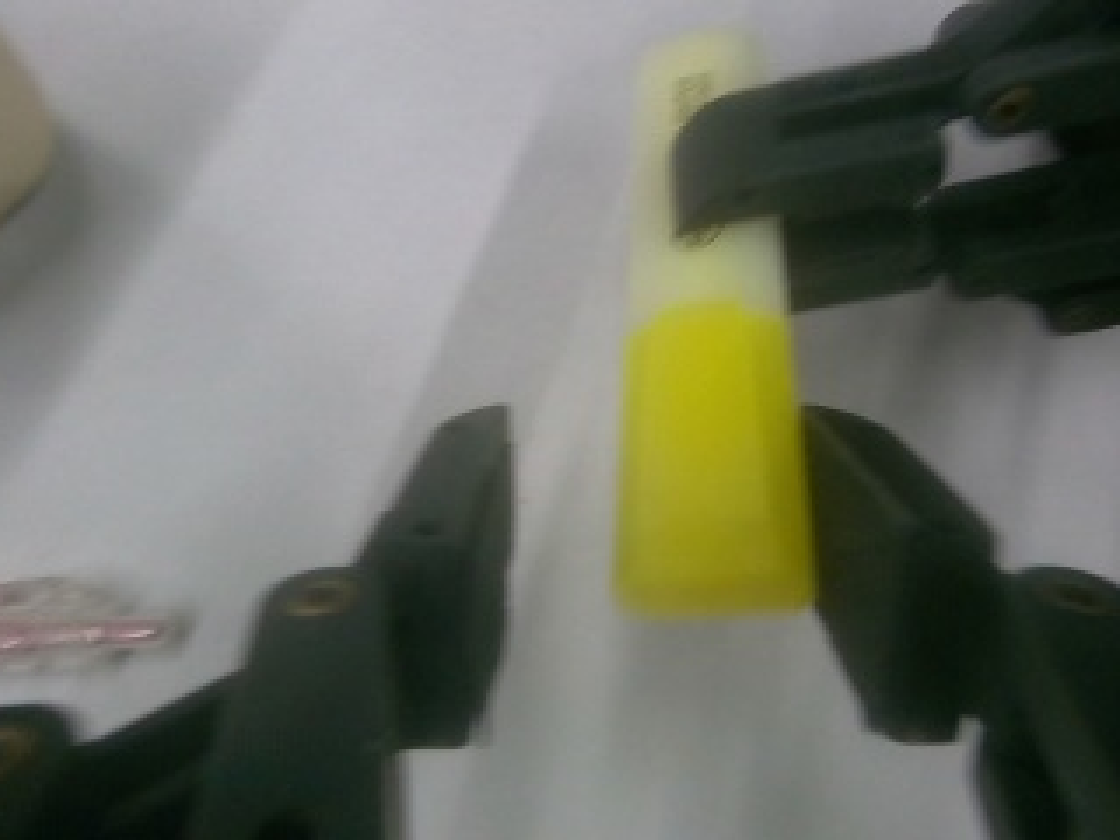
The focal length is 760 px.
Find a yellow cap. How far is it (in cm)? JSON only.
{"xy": [715, 460], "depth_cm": 8.6}
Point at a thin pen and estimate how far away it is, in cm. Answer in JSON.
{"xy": [5, 628], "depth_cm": 13.2}
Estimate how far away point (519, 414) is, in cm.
16.4
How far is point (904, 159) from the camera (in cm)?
9.0
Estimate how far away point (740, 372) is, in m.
0.090
